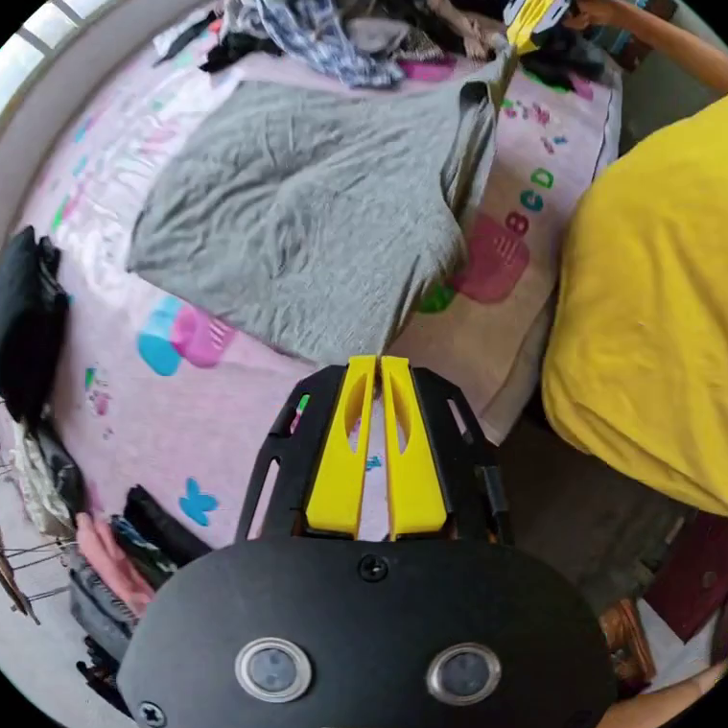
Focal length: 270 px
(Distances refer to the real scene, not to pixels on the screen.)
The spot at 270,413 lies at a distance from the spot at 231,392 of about 0.09 m.
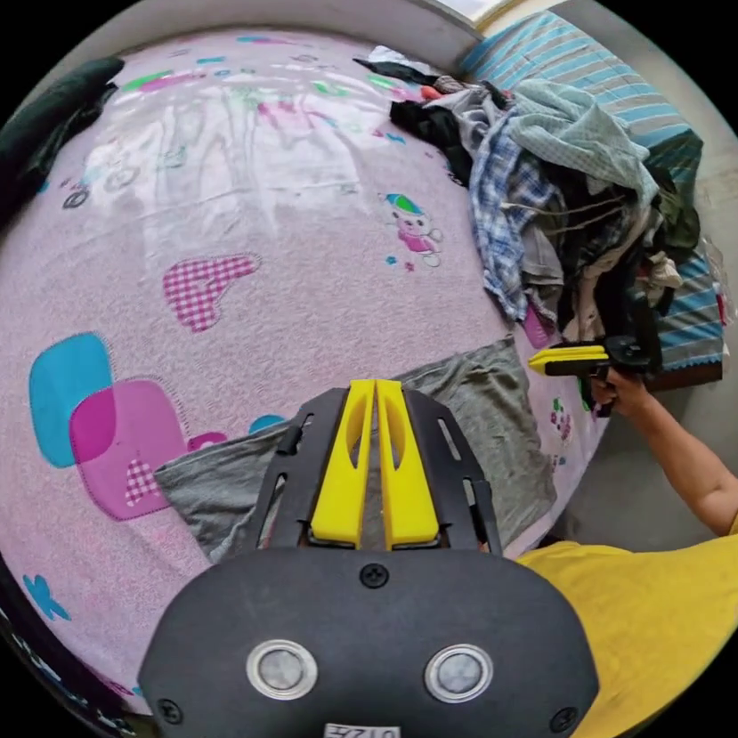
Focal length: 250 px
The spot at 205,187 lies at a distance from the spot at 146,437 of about 0.38 m.
